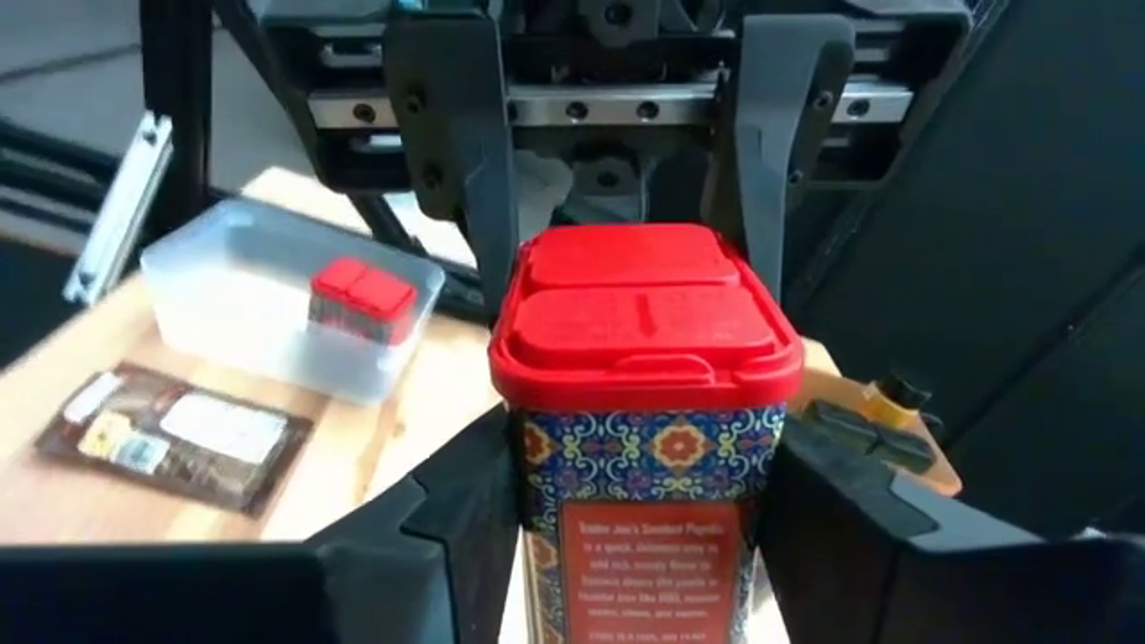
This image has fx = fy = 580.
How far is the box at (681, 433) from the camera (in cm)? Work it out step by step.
True size: about 3.9 cm
Edge pixels: (519, 433), (779, 433)
Size in the image = 779 - 519 = 260 px
Depth = focal length * true size / size in the image = 580 * 3.9 / 260 = 8.7 cm
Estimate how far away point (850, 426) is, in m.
0.49
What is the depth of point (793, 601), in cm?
8.2
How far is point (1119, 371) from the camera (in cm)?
122.0
